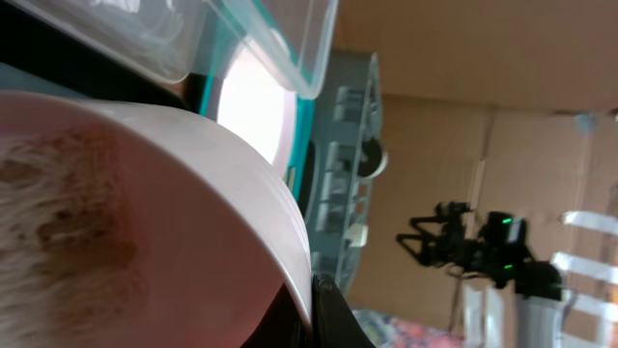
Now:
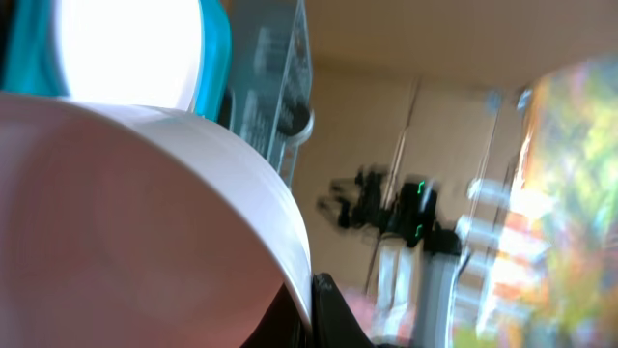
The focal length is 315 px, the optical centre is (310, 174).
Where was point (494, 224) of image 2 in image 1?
[601, 261]
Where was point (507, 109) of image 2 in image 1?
[603, 131]
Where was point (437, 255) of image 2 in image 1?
[532, 299]
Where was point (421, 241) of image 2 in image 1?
[511, 282]
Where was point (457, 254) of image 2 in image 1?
[557, 297]
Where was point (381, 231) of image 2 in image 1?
[465, 270]
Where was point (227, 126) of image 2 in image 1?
[311, 173]
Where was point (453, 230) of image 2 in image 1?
[549, 270]
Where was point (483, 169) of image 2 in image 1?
[579, 198]
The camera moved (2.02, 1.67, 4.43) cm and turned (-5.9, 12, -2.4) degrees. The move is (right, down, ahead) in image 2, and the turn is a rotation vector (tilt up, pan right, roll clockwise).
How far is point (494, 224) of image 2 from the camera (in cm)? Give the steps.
Same point in image 1: (601, 261)
Lens distortion: small
With the camera's turn undone = (601, 261) rotated by (5.9, -12, 2.4) degrees = (490, 226)
Shift in x = 490 - 494 = -4 px, too small to triangulate
Estimated depth ~ 118.6 cm
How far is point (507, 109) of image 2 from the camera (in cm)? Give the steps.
Same point in image 1: (603, 131)
Lens distortion: small
With the camera's turn undone = (603, 131) rotated by (5.9, -12, 2.4) degrees = (504, 116)
Shift in y = 116 - 109 = 7 px, too small to triangulate
Estimated depth ~ 115.6 cm
